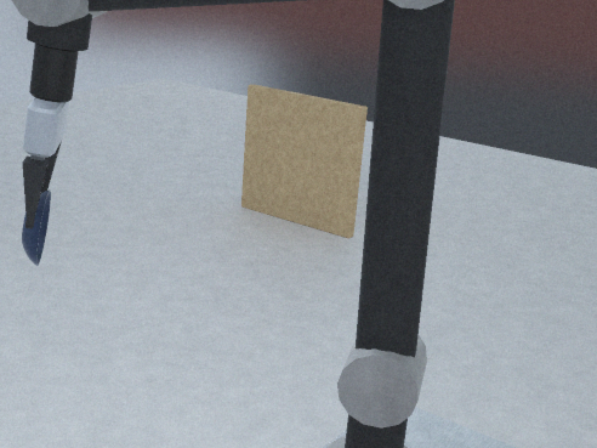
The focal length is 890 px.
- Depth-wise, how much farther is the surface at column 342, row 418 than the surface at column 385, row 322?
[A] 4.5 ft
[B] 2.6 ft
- A
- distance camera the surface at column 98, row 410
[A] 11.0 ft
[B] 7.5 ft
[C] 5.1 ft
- B
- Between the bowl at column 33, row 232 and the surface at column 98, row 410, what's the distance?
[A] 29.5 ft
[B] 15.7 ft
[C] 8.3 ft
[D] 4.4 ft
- D
